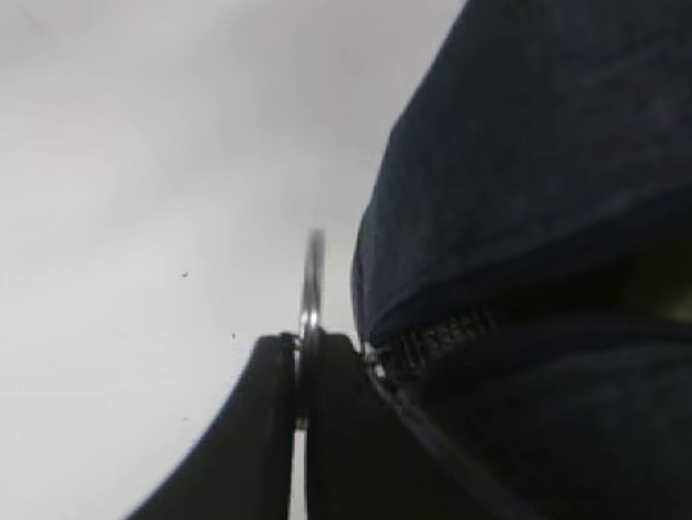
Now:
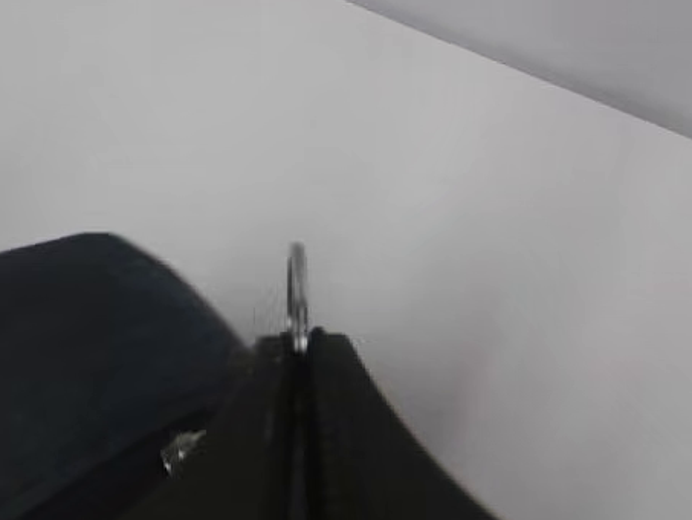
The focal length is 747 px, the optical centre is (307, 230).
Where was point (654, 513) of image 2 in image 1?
out of view
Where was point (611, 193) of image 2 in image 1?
out of view
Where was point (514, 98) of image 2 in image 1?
out of view
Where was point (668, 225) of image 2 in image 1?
out of view
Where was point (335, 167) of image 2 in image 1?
out of view
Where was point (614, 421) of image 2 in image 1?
out of view
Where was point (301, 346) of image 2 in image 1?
on the gripper
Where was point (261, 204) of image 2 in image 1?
out of view
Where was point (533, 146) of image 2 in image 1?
out of view
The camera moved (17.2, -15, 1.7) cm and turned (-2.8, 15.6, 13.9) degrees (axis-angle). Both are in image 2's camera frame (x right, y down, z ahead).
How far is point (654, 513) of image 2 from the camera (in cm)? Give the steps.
In image 1: out of view, so can't triangulate
Depth: about 29.3 cm
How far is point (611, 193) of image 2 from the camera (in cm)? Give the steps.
In image 1: out of view, so can't triangulate
Depth: about 36.6 cm
